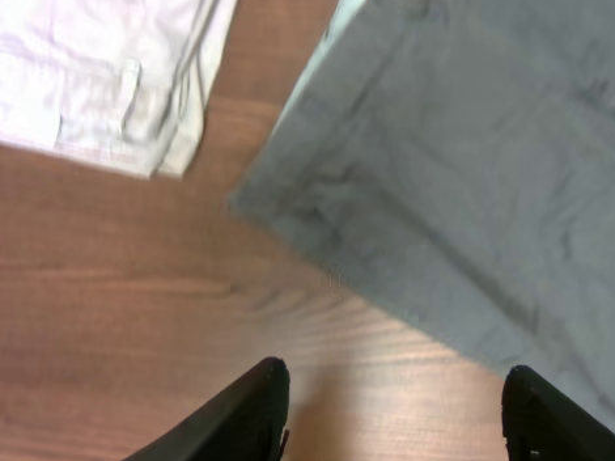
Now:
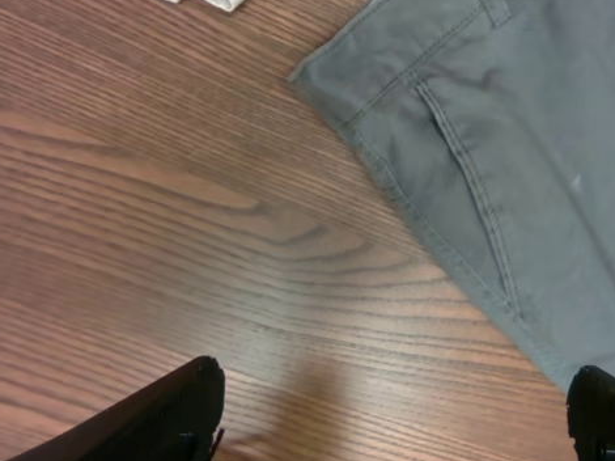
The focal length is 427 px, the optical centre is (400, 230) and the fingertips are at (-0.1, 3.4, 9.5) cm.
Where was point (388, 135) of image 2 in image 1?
[291, 227]
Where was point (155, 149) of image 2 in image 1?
[157, 269]
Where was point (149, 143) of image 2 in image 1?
[153, 266]
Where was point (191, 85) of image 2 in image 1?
[171, 224]
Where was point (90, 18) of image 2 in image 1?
[101, 201]
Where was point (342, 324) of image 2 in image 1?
[313, 353]
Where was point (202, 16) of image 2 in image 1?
[167, 181]
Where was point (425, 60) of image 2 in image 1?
[304, 174]
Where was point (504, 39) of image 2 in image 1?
[351, 146]
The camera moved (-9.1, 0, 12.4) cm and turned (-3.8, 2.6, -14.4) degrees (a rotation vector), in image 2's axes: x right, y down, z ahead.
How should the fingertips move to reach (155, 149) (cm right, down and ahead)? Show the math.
Match in image 1: (157, 269)
Lens distortion: small
Without the rotation = (157, 269) rotated by (3.8, -2.6, 14.4) degrees = (132, 176)
Shift in y = 176 − 149 = 27 px
Pixels from centre = 176 − 230 = -54 px
Depth = (focal length × move down − pixels from centre × move ahead) ÷ shift = (427 × 0 − (-54) × 12.4) ÷ 27 = (0 − (-669.6)) ÷ 27 = 669.6 ÷ 27 = 24.8 cm
Right of the camera ≈ -14.4 cm
Down from the camera ≈ -4.7 cm
Offset = (right, down, depth) − fingertips = (-14.4, -4.7, 24.8) − (-0.1, 3.4, 9.5) = (-14.3, -8.1, 15.3) cm
If I closed now, would that point be between the fingertips? no
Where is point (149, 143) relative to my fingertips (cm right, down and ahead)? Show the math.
Match in image 1: (153, 266)
Lens distortion: small
Without the rotation = (153, 266) rotated by (3.8, -2.6, 14.4) degrees = (129, 172)
Shift in y = 172 − 143 = 29 px
Pixels from centre = 172 − 230 = -58 px
Depth = (focal length × move down − pixels from centre × move ahead) ÷ shift = (427 × 0 − (-58) × 12.4) ÷ 29 = (0 − (-719.2)) ÷ 29 = 719.2 ÷ 29 = 24.8 cm
Right of the camera = (x − centre x) × depth ÷ focal length = (149 − 400) × 24.8 ÷ 427 = -14.6 cm
Down from the camera = (y − centre y) × depth ÷ focal length = (143 − 230) × 24.8 ÷ 427 = -5.1 cm
Offset = (right, down, depth) − fingertips = (-14.6, -5.1, 24.8) − (-0.1, 3.4, 9.5) = (-14.5, -8.5, 15.3) cm
If I closed now, would that point be between the fingertips? no
